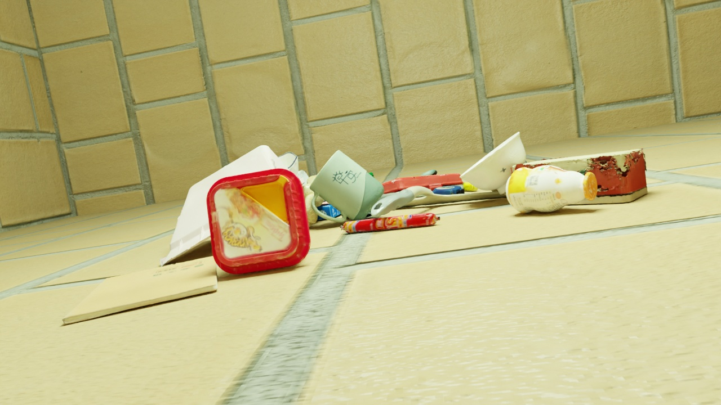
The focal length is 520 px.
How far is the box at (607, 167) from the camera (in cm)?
73.9
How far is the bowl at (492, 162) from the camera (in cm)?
84.0
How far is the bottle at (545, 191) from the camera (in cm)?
67.9
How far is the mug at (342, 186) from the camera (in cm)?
88.1
